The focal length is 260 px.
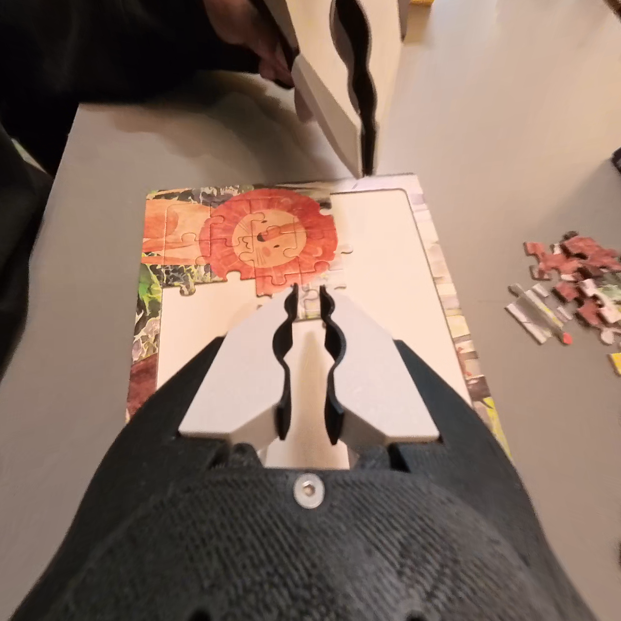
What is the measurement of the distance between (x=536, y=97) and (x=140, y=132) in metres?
0.373

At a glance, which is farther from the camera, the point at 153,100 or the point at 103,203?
the point at 153,100

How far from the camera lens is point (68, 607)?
0.038 metres

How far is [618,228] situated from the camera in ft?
0.674

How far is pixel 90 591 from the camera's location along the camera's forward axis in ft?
0.127

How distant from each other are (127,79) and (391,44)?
23.0 centimetres

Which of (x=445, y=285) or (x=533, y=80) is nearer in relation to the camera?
(x=445, y=285)

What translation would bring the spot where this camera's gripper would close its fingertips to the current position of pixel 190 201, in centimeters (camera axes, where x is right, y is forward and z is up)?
(-9.3, 4.9, 7.0)

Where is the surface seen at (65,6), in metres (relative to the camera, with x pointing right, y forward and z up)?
(-0.186, 0.198, 0.232)

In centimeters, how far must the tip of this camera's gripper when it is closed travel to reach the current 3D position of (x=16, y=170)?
21.2

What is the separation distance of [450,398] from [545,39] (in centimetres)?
44.7

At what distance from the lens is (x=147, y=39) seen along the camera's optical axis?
0.209m

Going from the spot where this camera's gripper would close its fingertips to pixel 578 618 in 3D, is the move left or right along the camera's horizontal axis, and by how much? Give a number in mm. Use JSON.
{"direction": "right", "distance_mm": 40}

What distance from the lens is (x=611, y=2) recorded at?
0.323 meters

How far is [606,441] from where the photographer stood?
0.153 m

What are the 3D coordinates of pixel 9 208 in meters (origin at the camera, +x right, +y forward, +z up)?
(-0.194, 0.168, 0.066)

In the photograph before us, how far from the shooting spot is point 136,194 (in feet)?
0.662

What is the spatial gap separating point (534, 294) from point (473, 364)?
73 millimetres

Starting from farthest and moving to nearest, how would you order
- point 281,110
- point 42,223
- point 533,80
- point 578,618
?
point 533,80 → point 281,110 → point 42,223 → point 578,618

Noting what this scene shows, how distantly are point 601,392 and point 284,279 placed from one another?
214 millimetres

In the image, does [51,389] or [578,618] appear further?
[51,389]

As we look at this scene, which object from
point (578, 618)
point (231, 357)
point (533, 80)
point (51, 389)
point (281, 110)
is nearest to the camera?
point (578, 618)

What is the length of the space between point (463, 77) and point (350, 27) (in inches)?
7.68

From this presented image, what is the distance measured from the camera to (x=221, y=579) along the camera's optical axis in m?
0.040

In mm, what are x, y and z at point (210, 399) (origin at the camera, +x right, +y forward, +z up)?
(-28, 72, -24)

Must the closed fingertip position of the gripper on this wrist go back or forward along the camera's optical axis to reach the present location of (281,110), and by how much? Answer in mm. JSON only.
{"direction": "forward", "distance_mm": 85}

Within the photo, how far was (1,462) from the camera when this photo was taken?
0.462ft
